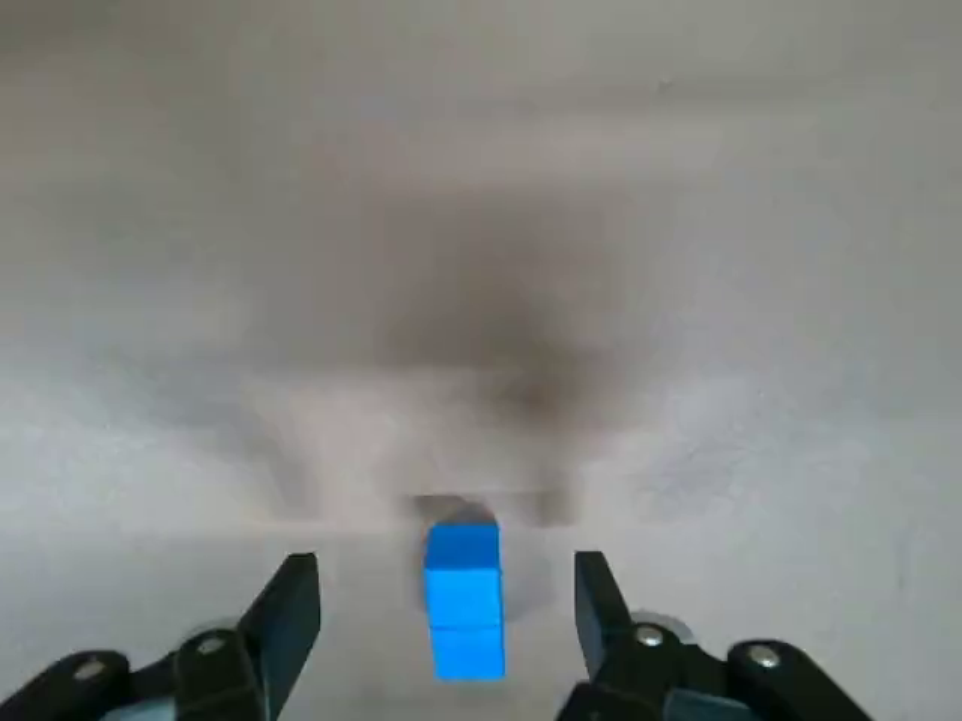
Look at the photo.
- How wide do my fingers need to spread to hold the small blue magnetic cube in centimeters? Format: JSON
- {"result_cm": 1.9}
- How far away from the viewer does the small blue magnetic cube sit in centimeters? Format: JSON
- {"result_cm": 14.8}
